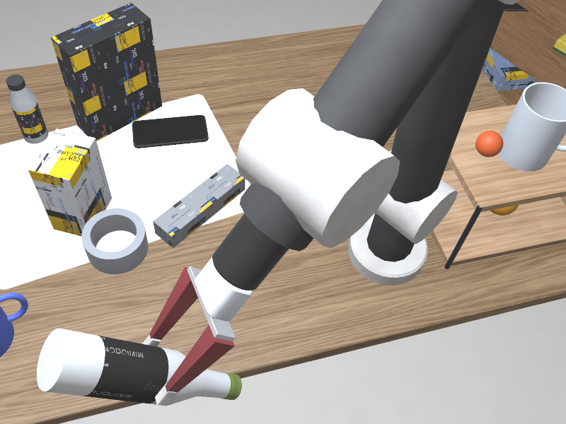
The distance from the camera to the box at (71, 180) is 92.8 cm.
The distance from the phone at (170, 131) to the spot at (149, 362) is 67.0 cm.
The additional distance from the camera to the phone at (170, 131), beyond the spot at (94, 255), is 22.6 cm.
Along the camera's viewing axis, the spot at (487, 105) is 132.2 cm out.
The extra depth of the spot at (344, 405) over the spot at (399, 248) is 67.1 cm.
The spot at (149, 362) sits 62.1 cm from the camera.
